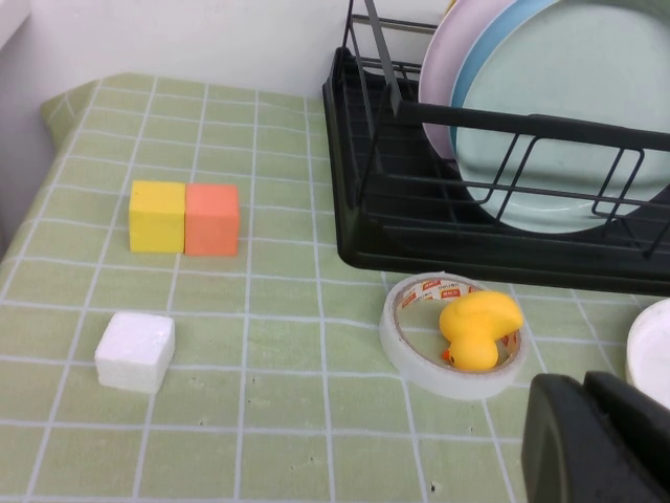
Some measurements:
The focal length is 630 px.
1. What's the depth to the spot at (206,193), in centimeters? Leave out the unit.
45.8
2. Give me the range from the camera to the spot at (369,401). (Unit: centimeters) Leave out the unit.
38.3
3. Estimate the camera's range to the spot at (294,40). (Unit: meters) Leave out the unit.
0.665
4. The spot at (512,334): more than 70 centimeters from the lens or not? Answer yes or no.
No
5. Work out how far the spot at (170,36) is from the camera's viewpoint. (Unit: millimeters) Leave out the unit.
655
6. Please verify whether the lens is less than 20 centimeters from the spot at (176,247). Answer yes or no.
No
